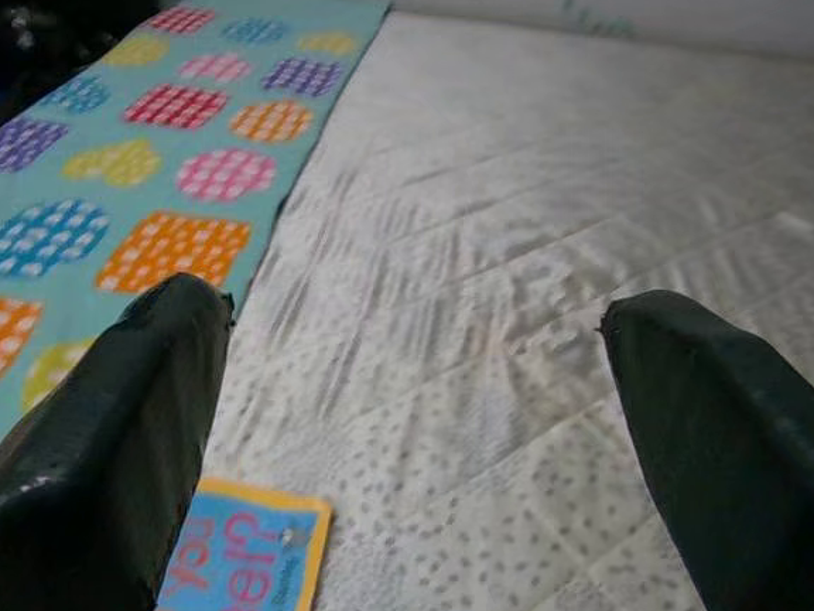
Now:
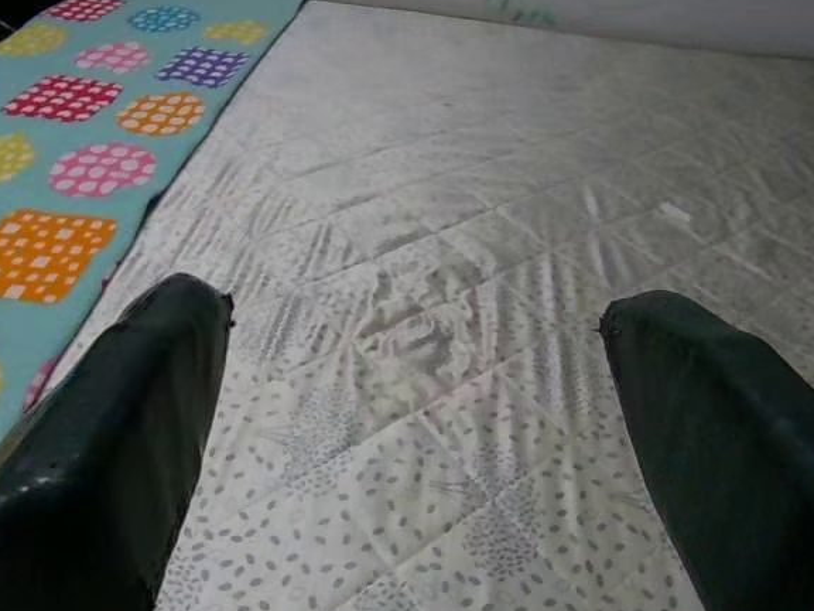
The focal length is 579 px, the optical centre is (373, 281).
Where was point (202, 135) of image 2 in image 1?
[313, 141]
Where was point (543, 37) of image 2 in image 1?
[625, 49]
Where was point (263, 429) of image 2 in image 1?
[431, 427]
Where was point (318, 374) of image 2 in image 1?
[473, 375]
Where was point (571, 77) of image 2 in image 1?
[661, 87]
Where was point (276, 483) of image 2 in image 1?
[454, 480]
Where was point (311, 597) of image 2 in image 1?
[511, 594]
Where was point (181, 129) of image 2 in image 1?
[292, 136]
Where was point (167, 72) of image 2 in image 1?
[269, 81]
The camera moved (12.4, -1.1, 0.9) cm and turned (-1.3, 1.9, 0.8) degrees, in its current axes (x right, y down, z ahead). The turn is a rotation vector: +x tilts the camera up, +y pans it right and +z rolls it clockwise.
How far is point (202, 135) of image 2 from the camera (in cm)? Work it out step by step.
Match in image 1: (313, 141)
Lens distortion: small
Corrected for the turn = (313, 141) rotated by (1.3, -1.9, -0.8) degrees = (291, 127)
Parallax in x = 291 - 202 = 89 px
Pixels from centre = 291 - 373 = -82 px
Depth = (focal length × move right - pixels from centre × move ahead) / parallax = (579 × 12.4 - (-82) × 0.9) / 89 = (7179.6 - (-73.8)) / 89 = 7253.4 / 89 = 81.5 cm
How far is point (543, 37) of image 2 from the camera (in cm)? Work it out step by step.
Match in image 1: (625, 49)
Lens distortion: small
Corrected for the turn = (625, 49) rotated by (1.3, -1.9, -0.8) degrees = (601, 34)
Parallax in x = 601 - 543 = 58 px
Pixels from centre = 601 - 373 = 228 px
Depth = (focal length × move right - pixels from centre × move ahead) / parallax = (579 × 12.4 - 228 × 0.9) / 58 = (7179.6 - 205.2) / 58 = 6974.4 / 58 = 120.2 cm
